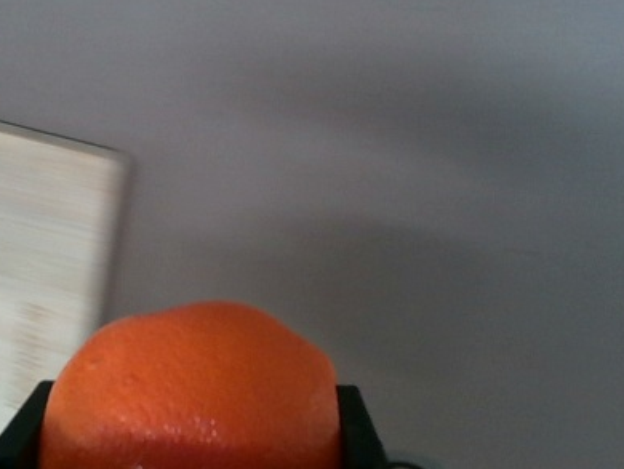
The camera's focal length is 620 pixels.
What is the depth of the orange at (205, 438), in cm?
12.7
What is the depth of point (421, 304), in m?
0.318
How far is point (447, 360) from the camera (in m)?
0.328
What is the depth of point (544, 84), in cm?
28.0
